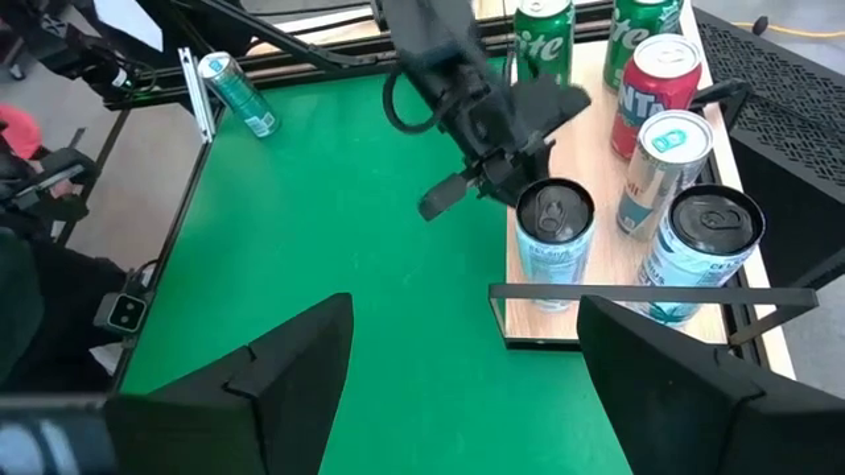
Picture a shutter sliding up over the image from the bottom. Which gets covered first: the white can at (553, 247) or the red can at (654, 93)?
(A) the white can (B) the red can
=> A
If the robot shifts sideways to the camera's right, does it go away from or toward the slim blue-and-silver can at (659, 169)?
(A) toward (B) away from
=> A
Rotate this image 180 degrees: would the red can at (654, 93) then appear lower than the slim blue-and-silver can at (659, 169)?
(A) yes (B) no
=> A
